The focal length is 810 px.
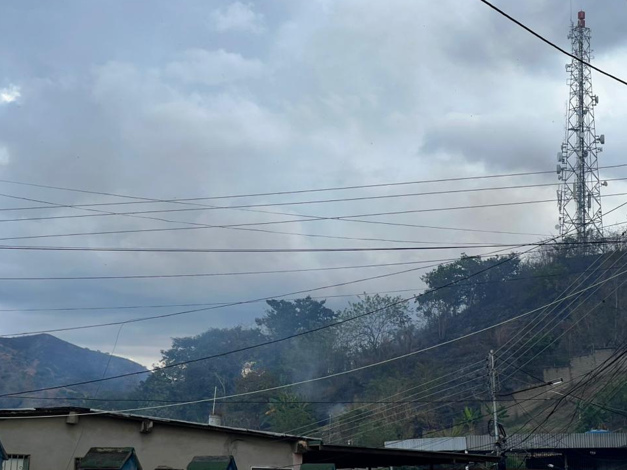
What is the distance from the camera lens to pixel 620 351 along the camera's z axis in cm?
7837

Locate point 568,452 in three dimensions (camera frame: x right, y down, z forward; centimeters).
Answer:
(1526, 1304, 4836)

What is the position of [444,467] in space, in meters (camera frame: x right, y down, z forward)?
(8.33, 14.79, 51.53)

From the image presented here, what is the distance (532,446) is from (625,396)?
23083mm

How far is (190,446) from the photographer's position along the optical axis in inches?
838

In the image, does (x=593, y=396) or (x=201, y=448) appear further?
(x=593, y=396)

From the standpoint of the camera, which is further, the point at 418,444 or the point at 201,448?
the point at 418,444

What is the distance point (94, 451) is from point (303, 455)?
890 cm

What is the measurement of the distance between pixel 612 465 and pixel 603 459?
615mm

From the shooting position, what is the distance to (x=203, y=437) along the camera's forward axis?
70.6 feet

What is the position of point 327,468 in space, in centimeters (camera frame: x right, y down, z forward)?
(31, 526, 1824)

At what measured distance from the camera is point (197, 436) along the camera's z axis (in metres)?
21.4

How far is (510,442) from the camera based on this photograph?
60.5m

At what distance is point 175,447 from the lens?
21013 mm

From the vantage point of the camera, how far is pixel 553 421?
249ft

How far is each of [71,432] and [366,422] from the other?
58.3 metres

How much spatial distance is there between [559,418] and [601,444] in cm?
3008

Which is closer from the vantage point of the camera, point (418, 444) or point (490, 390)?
point (490, 390)

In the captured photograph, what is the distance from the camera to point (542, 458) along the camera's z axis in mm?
48467

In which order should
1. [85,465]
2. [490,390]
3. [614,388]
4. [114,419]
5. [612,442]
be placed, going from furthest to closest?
[614,388], [612,442], [490,390], [114,419], [85,465]

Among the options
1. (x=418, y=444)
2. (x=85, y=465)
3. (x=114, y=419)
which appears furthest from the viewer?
(x=418, y=444)

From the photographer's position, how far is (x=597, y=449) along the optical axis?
47.8 meters

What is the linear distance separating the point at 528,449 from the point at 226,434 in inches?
1160
